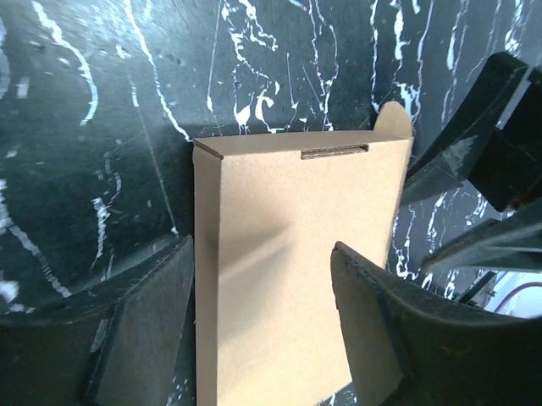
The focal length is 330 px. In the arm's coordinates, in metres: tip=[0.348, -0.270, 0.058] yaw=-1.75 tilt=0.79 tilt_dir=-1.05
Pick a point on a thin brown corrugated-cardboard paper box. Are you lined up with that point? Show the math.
Thin brown corrugated-cardboard paper box: at (279, 196)
Where the gripper would land, going straight down: (253, 242)
Offset right in the picture ≈ 0.015 m
Offset up in the picture ≈ 0.020 m
Picture right, in the arm's axes = (cos(yaw), sin(yaw)) = (cos(-1.75), sin(-1.75)) = (-0.178, -0.984)
Picture up, in the arm's axes = (-sin(yaw), cos(yaw)) = (0.984, -0.178)
Move = offset right × picture right + offset up × picture up = 0.015 × (-0.178, -0.984) + 0.020 × (0.984, -0.178) = (0.017, -0.018) m
New position = tip + move = (0.348, -0.270) + (0.017, -0.018) = (0.365, -0.288) m
Length of the move = √(0.017² + (-0.018)²) = 0.025 m
Lined up (within 0.02 m)? 0.025 ≥ 0.02, so no
